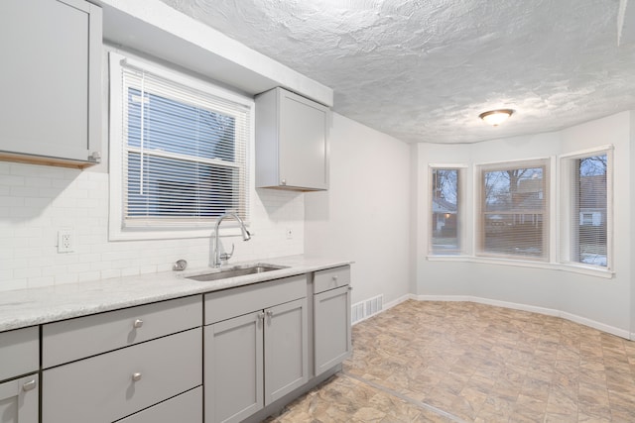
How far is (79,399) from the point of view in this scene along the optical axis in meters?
1.33

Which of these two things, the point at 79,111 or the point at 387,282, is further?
the point at 387,282

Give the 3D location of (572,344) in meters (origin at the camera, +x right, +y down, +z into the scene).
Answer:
(2.68, 1.39, 3.38)

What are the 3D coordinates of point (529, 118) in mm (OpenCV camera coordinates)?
(2520, -1109, 3842)

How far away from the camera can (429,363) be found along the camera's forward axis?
9.61ft

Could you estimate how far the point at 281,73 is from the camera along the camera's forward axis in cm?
255

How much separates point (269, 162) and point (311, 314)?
4.08ft

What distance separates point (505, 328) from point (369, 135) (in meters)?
2.89

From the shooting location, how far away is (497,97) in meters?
3.21

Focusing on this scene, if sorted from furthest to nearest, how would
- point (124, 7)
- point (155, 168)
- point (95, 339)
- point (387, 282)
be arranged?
point (387, 282) → point (155, 168) → point (124, 7) → point (95, 339)

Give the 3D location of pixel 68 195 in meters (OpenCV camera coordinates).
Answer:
(-1.38, -0.09, 1.79)

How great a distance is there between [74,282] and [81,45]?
1.24 meters

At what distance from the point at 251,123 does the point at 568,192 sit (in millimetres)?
4201

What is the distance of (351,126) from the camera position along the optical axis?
3.94 m

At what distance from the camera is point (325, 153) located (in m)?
3.00

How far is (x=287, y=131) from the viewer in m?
2.66

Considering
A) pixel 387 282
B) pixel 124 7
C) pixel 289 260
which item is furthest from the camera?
pixel 387 282

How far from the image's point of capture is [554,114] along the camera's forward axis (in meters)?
3.69

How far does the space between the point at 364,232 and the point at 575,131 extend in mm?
2979

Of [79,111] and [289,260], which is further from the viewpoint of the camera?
[289,260]

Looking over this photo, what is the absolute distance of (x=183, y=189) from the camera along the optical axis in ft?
7.67

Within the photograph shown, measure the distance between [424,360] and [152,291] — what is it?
249 cm
